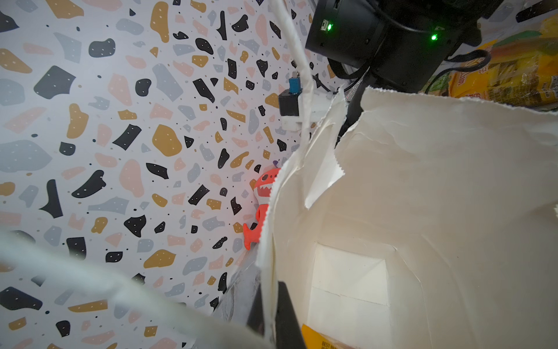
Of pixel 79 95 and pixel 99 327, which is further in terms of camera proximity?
pixel 99 327

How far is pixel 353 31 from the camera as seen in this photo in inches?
6.46

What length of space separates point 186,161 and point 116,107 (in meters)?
0.162

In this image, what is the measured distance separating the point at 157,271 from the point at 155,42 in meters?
0.477

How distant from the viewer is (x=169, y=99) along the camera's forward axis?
0.441m

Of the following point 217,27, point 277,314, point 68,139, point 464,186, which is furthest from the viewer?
point 217,27

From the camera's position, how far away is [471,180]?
14.1 centimetres

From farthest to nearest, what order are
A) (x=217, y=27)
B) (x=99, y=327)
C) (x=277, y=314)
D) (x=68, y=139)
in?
(x=217, y=27), (x=99, y=327), (x=68, y=139), (x=277, y=314)

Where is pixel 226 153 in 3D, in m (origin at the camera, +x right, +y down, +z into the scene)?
(-0.132, -0.076, 0.528)

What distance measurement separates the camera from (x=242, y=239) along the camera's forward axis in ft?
1.873

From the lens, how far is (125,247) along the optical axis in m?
0.412

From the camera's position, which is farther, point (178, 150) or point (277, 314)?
point (178, 150)

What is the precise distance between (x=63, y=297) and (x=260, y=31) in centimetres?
72.8

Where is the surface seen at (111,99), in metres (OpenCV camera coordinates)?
(-0.325, -0.157, 0.385)

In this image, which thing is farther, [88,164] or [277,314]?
[88,164]

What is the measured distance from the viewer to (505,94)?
301 mm

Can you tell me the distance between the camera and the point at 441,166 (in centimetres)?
15.1

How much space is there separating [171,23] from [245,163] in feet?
1.118

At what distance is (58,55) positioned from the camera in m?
0.341

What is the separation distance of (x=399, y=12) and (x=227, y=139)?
434 millimetres

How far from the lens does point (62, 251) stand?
0.357m

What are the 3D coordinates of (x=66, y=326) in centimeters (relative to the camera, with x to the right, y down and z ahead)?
(-39.6, 25.0, 36.5)

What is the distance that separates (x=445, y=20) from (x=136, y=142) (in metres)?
0.501
